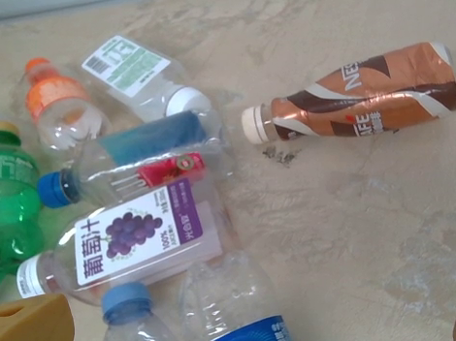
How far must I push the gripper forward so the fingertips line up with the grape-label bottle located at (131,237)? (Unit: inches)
~6.0 inches.
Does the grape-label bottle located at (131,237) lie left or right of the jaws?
Left.
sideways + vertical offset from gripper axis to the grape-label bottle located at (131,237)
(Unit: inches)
Left 3.7 inches, down 3.5 inches.
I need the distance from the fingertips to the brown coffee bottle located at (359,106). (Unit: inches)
~8.5 inches.
